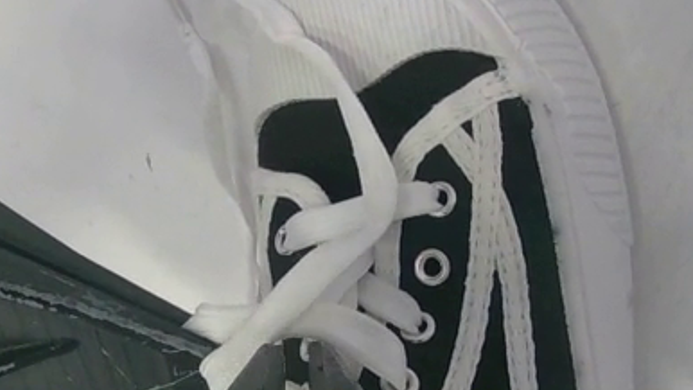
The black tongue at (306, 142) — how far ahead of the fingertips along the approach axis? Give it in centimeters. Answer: 6.7 cm from the fingertips.
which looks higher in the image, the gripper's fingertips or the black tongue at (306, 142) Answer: In the image, the black tongue at (306, 142) appears higher than the gripper's fingertips.
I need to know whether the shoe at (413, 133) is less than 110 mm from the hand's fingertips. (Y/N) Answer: Y
